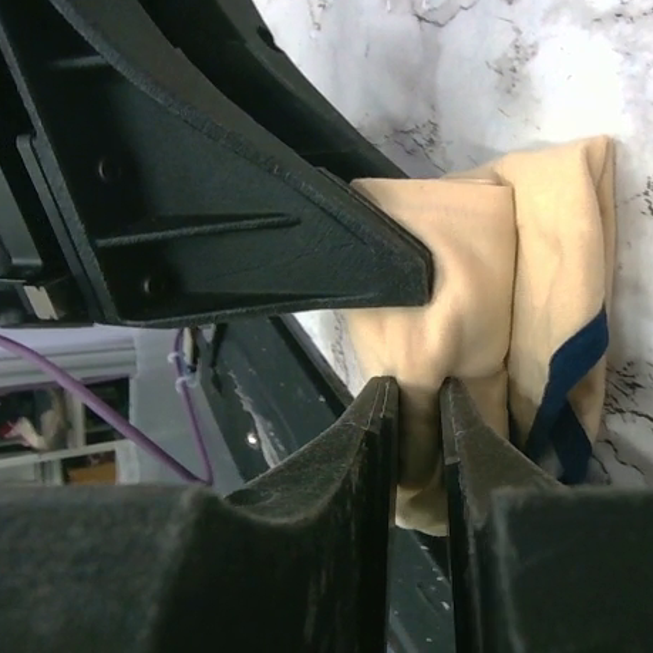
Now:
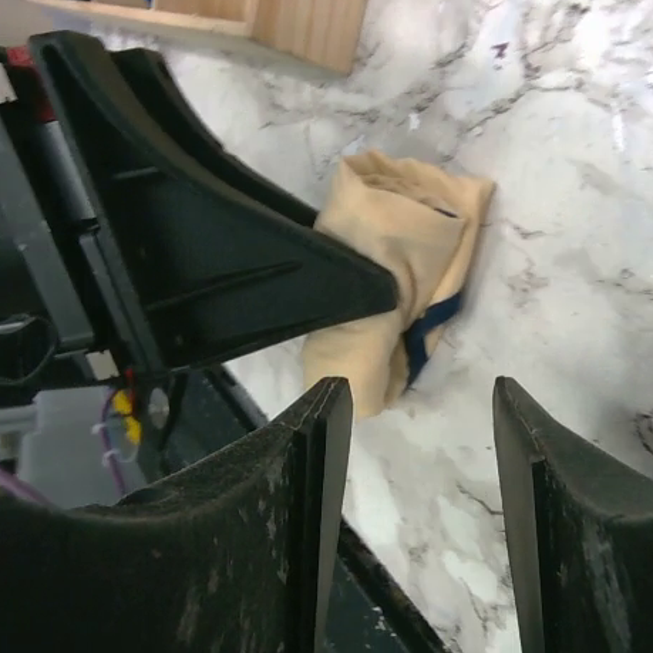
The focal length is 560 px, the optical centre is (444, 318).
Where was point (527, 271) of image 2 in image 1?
[514, 44]
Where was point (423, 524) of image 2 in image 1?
hidden
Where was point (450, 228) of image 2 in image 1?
moved
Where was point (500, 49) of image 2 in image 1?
out of view
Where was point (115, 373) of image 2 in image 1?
moved
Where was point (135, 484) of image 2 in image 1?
[201, 406]
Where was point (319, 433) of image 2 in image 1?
on the gripper
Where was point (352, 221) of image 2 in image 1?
moved
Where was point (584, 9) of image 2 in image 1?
out of view
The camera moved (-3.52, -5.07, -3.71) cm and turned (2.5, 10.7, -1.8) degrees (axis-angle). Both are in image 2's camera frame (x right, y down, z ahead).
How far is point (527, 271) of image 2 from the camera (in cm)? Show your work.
Same point in image 1: (514, 44)
Lens distortion: small
Without the rotation = (514, 44) rotated by (-2.5, -10.7, 1.8) degrees = (417, 76)
Shift in y = 76 - 271 = -195 px
Pixels from centre = 76 - 318 = -242 px
Depth = (focal length · move down - pixels from centre · move ahead) / shift = (560 · (-5.07) - (-242) · (-3.71)) / (-195) = (-2839.2 - 897.82) / (-195) = -3737.02 / (-195) = 19.2 cm
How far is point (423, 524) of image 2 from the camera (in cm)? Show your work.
Same point in image 1: hidden, so can't triangulate
Depth by eye ≈ 22.6 cm
